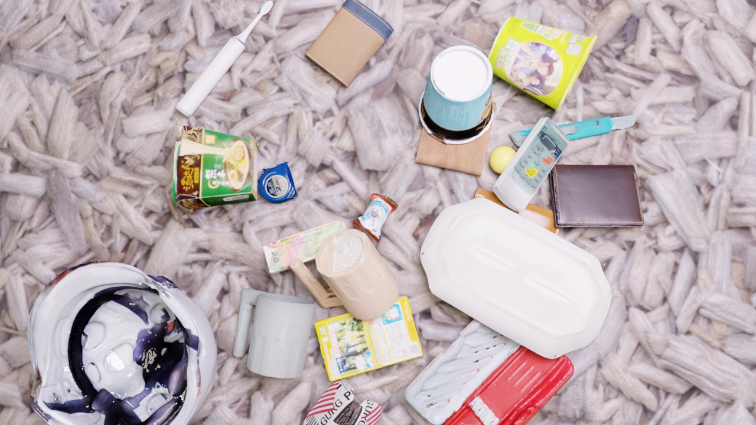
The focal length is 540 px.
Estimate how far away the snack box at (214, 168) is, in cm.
78.0
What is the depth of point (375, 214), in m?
0.756
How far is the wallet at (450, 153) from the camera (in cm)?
80.5
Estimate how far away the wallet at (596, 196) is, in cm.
77.1
